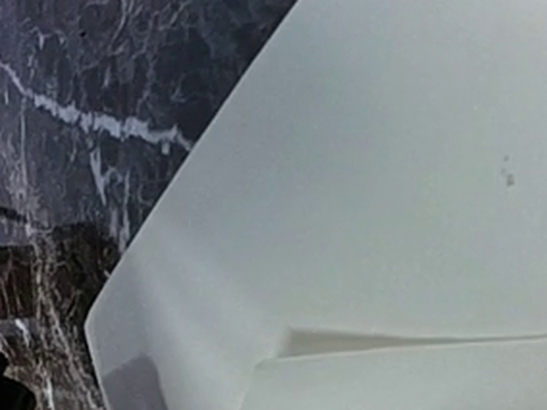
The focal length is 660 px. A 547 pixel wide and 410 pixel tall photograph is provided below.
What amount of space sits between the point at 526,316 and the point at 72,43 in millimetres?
198

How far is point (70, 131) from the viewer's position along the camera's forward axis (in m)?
0.228

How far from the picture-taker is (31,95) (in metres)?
0.278

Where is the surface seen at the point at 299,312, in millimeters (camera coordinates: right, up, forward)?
(4, -19, 118)

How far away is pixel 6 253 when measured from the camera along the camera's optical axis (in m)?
0.329

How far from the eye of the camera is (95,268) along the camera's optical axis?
209 millimetres

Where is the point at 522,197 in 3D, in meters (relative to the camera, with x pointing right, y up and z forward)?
(0.031, 0.001, 0.078)

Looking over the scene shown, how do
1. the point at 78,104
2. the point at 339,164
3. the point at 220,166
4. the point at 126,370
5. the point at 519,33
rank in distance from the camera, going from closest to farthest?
the point at 519,33
the point at 339,164
the point at 220,166
the point at 126,370
the point at 78,104

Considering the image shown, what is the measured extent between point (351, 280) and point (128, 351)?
0.338 ft

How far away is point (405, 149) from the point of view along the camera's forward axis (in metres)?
0.095

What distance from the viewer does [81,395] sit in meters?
0.233

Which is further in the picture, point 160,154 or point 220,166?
point 160,154

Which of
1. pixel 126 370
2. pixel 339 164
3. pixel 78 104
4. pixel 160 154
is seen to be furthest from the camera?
pixel 78 104

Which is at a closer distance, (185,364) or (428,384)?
(428,384)

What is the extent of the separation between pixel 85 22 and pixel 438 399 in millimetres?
178

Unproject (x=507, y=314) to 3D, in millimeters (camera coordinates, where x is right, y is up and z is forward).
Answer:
(30, -14, 80)

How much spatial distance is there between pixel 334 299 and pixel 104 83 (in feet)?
0.401

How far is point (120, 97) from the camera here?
189mm

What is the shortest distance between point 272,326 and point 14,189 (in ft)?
0.736

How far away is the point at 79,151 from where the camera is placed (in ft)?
0.721

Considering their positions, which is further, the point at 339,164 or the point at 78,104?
the point at 78,104

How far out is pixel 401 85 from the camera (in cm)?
9.5
